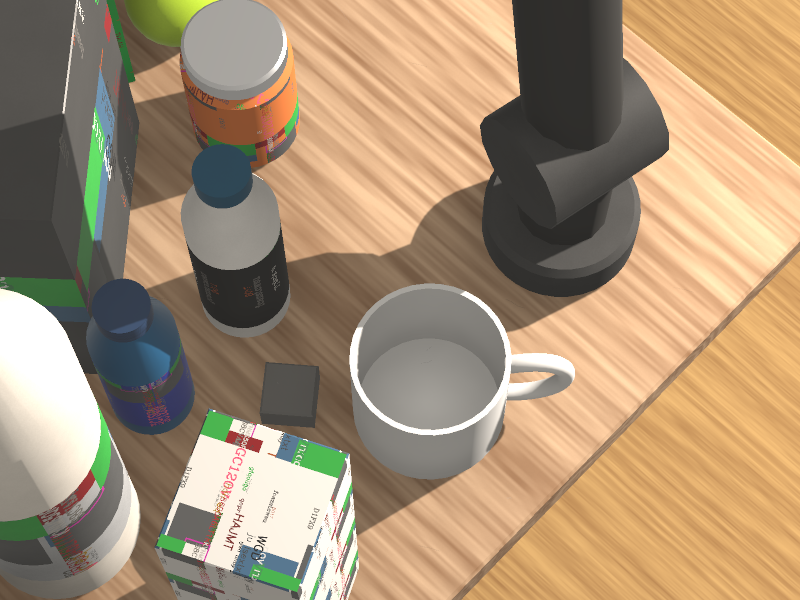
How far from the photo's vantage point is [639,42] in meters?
1.21

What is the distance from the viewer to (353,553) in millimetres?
1036

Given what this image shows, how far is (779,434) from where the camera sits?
6.687 ft

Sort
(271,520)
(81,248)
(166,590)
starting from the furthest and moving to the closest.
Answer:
(166,590)
(81,248)
(271,520)

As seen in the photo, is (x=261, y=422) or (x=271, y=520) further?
(x=261, y=422)

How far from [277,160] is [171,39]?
9.6 centimetres

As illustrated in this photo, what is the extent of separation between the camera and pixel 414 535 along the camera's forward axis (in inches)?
43.01

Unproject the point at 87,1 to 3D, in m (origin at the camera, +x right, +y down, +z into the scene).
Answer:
(-0.159, -0.152, 1.003)

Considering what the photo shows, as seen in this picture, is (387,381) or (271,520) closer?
(271,520)

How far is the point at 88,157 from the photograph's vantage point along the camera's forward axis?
1.02 meters

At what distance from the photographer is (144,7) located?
1.17 metres

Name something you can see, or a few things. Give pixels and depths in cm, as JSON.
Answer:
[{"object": "jar", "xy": [240, 79], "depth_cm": 108.8}, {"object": "box", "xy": [260, 517], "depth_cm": 88.3}]

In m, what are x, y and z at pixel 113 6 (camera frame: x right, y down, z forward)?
(-0.162, -0.166, 1.118)

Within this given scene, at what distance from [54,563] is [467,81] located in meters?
0.39

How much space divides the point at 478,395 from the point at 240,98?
8.44 inches

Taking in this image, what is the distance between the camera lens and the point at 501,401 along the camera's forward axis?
1050 mm

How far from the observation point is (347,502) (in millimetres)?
944

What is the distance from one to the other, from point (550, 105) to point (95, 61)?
240mm
